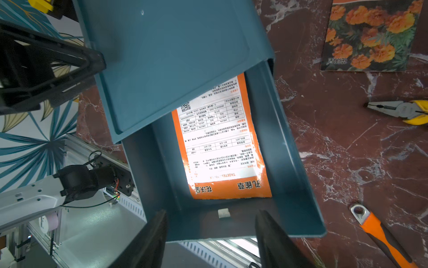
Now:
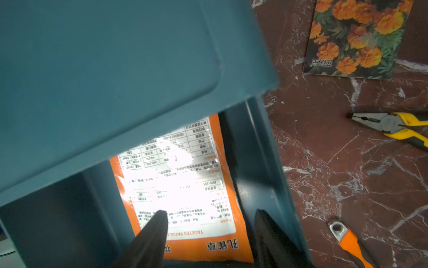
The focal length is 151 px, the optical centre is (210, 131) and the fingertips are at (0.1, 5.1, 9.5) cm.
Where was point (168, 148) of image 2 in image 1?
[213, 115]
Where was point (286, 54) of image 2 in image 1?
[304, 56]
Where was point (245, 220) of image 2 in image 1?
[266, 166]
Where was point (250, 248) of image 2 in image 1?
[269, 186]
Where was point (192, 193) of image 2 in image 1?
[228, 146]
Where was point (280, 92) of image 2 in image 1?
[300, 87]
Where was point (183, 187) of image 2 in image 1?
[222, 142]
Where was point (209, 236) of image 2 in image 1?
[239, 178]
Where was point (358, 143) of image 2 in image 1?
[376, 130]
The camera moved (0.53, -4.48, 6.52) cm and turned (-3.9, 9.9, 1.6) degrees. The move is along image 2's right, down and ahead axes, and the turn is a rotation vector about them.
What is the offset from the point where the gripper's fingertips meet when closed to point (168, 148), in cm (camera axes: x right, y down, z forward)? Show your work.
Match in image 1: (213, 115)
Lens distortion: small
Without the rotation = (213, 115) rotated by (3.9, -9.9, -1.6) degrees = (186, 105)
Shift in y = 105 - 148 = -43 px
Pixels from centre = 105 - 131 = -26 px
Depth = (focal length * move down - pixels from centre * move ahead) / shift = (151 * (-4.48) - (-26) * 6.52) / (-43) = (-676.48 - (-169.52)) / (-43) = -506.96 / (-43) = 11.8 cm
Right of the camera = (x - centre x) * depth / focal length = (168 - 210) * 11.8 / 151 = -3.3 cm
Down from the camera = (y - centre y) * depth / focal length = (148 - 131) * 11.8 / 151 = 1.3 cm
From the fingertips = (right, down, depth) - fingertips = (-3.3, 1.3, 11.8) - (0.1, 5.1, 9.5) = (-3.4, -3.8, 2.3) cm
Between the fingers? no
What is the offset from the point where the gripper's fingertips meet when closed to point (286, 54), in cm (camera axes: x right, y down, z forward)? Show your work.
Match in image 1: (304, 56)
Lens distortion: small, but non-square pixels can throw off triangulation
Estimated depth: about 23.9 cm
Right of the camera: about 12.1 cm
Down from the camera: about -11.5 cm
From the fingertips = (right, down, depth) - fingertips = (12.1, -11.5, 23.9) - (0.1, 5.1, 9.5) = (12.0, -16.6, 14.4) cm
Between the fingers? no
